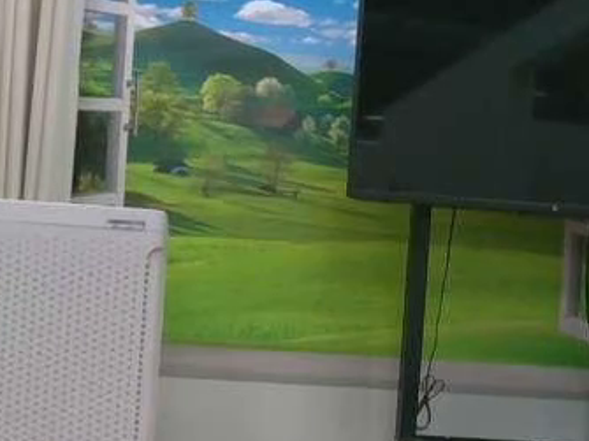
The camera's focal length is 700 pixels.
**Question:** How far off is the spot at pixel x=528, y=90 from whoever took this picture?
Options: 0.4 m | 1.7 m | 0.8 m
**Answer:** 1.7 m

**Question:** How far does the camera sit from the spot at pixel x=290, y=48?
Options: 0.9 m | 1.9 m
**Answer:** 1.9 m

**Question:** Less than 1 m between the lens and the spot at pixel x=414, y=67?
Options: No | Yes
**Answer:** No

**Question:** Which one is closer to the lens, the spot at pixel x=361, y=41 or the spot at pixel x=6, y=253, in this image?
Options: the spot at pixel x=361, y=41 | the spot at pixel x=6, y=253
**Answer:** the spot at pixel x=6, y=253

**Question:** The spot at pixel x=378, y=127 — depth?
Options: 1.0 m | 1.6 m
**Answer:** 1.6 m

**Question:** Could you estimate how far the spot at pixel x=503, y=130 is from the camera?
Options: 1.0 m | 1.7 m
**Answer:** 1.7 m

